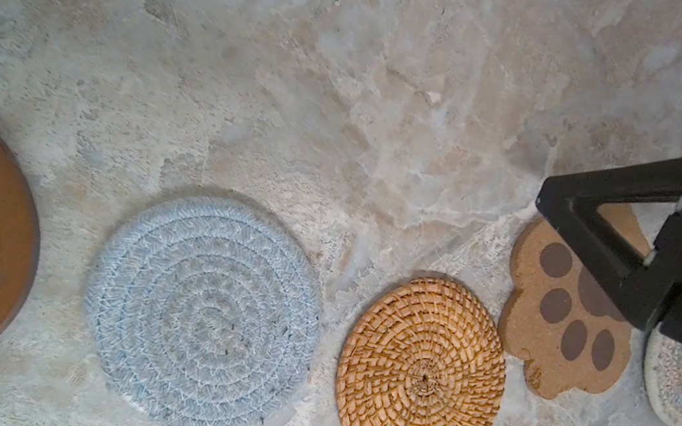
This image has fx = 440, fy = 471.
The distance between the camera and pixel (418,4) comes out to 0.25 metres.
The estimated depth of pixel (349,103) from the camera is 0.23 metres.
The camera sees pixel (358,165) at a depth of 0.23 metres.
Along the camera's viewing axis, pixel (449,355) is 0.24 metres out.
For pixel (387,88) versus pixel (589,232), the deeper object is pixel (387,88).
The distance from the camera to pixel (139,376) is 0.18 metres.
